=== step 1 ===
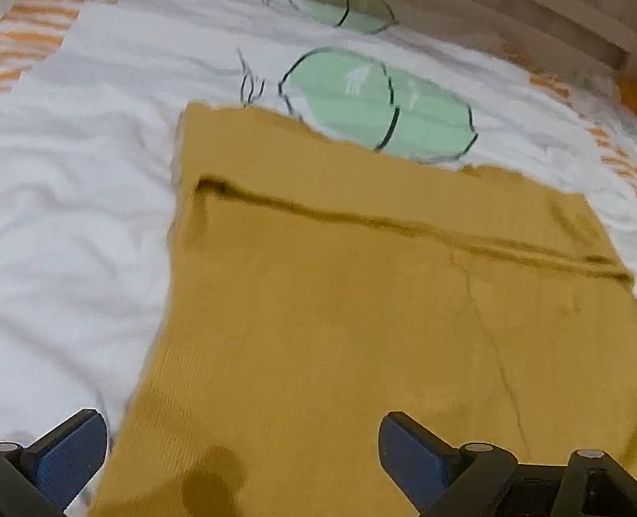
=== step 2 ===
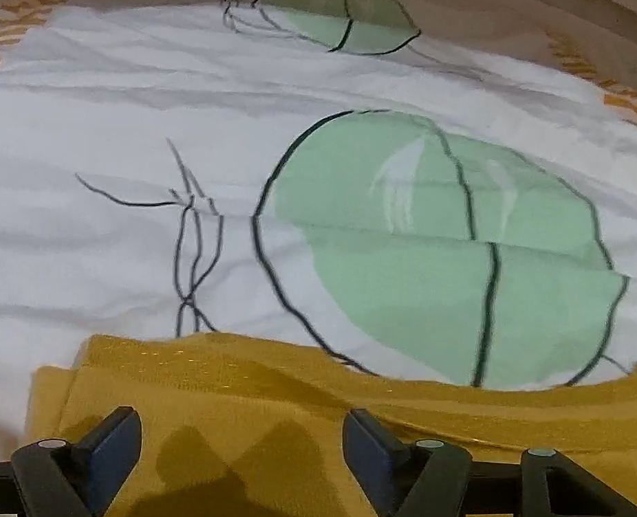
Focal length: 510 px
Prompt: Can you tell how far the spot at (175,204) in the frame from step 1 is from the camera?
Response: 0.316 meters

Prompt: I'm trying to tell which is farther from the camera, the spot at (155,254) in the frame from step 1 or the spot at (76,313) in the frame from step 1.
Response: the spot at (155,254) in the frame from step 1

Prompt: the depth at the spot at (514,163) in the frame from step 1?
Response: 0.540 meters

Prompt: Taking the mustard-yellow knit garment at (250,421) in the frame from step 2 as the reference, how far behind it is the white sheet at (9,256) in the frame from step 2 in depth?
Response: 0.048 meters

